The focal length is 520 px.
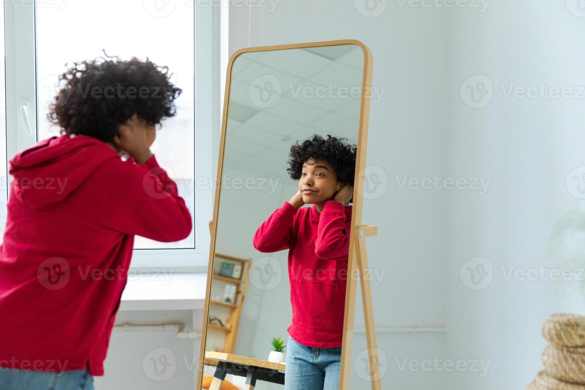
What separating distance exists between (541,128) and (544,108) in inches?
2.2

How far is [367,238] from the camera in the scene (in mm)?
1990

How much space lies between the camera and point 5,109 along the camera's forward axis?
2035 millimetres

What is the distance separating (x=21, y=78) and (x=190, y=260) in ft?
3.22

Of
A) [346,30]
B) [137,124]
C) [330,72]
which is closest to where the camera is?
[137,124]

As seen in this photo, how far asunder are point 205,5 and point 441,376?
1.77m

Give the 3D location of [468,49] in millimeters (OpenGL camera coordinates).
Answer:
(638, 530, -1872)

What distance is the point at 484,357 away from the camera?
5.83 ft

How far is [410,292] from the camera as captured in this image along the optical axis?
2.01 metres

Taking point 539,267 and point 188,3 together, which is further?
point 188,3

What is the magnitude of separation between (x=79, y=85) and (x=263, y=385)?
95 cm

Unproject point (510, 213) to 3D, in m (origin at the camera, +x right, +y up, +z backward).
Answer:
(0.68, -0.06, -1.62)

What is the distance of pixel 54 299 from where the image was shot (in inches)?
40.8

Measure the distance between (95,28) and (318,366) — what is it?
159 cm

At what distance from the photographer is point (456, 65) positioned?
1949mm

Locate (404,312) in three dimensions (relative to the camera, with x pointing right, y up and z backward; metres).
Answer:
(0.44, -0.46, -2.01)

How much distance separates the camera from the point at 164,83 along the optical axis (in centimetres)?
113

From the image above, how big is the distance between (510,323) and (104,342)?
1.21m

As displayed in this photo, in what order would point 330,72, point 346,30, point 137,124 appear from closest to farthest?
point 137,124 < point 330,72 < point 346,30

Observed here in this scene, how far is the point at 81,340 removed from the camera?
1.05 metres

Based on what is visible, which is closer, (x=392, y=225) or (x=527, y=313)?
(x=527, y=313)

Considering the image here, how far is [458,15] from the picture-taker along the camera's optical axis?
193 centimetres
